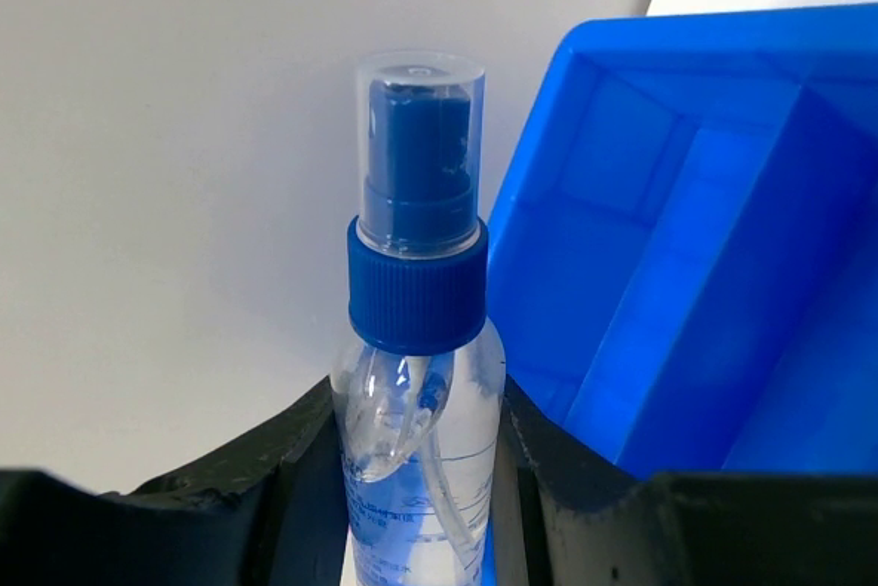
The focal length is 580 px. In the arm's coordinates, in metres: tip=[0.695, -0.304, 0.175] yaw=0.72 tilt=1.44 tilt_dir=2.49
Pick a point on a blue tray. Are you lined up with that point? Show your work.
Blue tray: at (751, 232)
Where the gripper would land if lowered straight down: (668, 438)
Offset right in the image ≈ 0.048 m
Offset up in the image ≈ 0.053 m
Image right, in the arm's axes = (cos(yaw), sin(yaw)) = (cos(0.72), sin(0.72)) = (0.752, 0.659)
Image up, in the arm's axes = (-sin(yaw), cos(yaw)) = (-0.659, 0.752)
Move = offset right * image right + offset up * image up = 0.048 * (0.752, 0.659) + 0.053 * (-0.659, 0.752) = (0.001, 0.071) m
Target = tip + move = (0.695, -0.304) + (0.001, 0.071) = (0.696, -0.233) m
Length of the move = sqrt(0.001^2 + 0.071^2) = 0.071 m
Lined up (within 0.02 m)? 0.071 >= 0.02, so no
